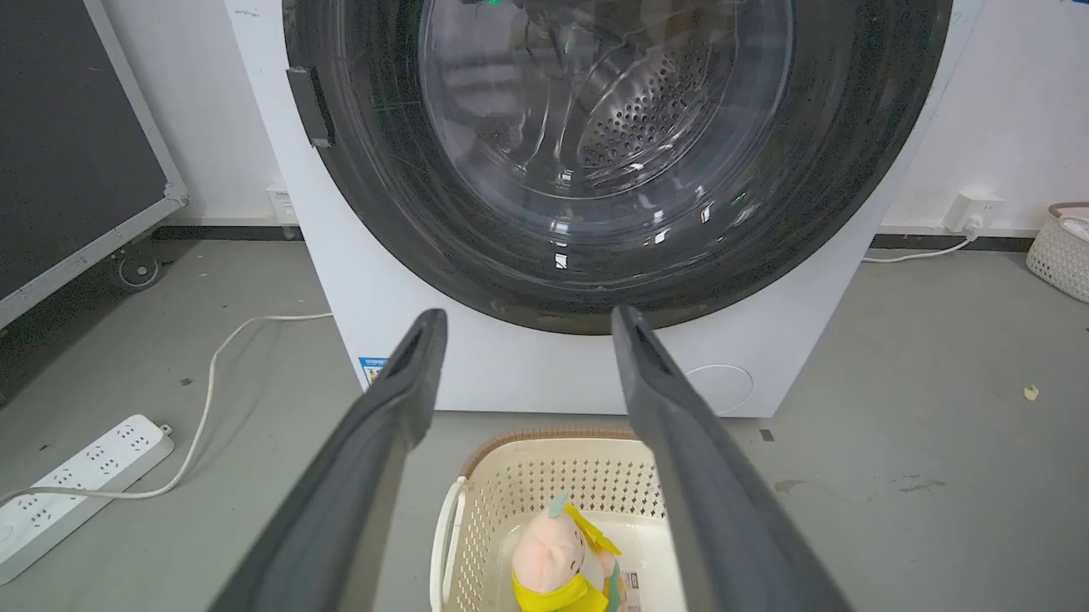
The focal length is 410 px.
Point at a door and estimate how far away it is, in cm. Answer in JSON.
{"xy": [408, 213], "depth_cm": 39.0}
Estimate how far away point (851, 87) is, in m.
0.300
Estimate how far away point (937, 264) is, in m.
0.960
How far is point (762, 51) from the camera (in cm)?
33.9
